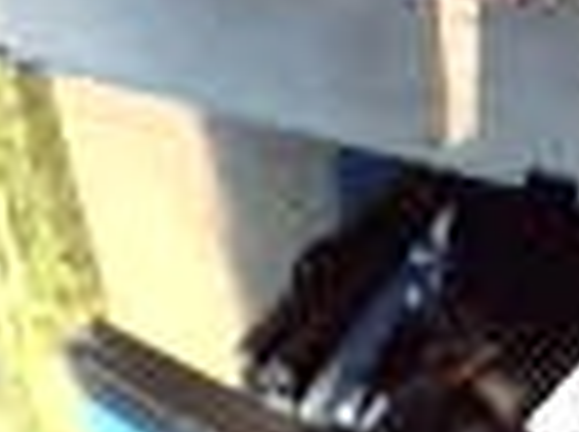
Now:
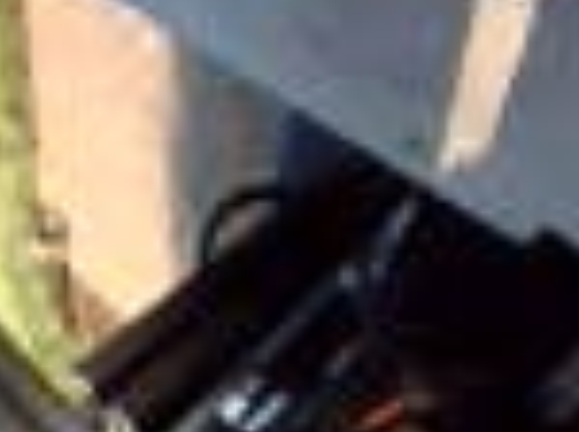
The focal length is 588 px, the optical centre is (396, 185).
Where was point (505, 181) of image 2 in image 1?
[493, 145]
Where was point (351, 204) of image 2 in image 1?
[403, 213]
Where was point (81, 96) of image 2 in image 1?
[136, 225]
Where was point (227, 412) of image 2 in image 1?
[341, 415]
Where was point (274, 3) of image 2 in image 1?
[315, 75]
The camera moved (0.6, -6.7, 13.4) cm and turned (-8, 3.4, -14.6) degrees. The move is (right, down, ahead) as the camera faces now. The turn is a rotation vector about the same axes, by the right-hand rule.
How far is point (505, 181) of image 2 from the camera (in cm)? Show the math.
Match in image 1: (493, 145)
Lens distortion: small
With the camera's turn undone = (493, 145) rotated by (8, -3.4, 14.6) degrees = (477, 85)
Parallax in y = 85 - 181 = -96 px
Pixels from centre = 85 - 185 = -100 px
Depth = (focal length * move down - pixels from centre * move ahead) / parallax = (588 * (-6.7) - (-100) * 13.4) / (-96) = (-3939.6 - (-1340)) / (-96) = -2599.6 / (-96) = 27.1 cm
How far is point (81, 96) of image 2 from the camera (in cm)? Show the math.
Match in image 1: (136, 225)
Lens distortion: too large to triangulate
Estimated depth ~ 139.7 cm
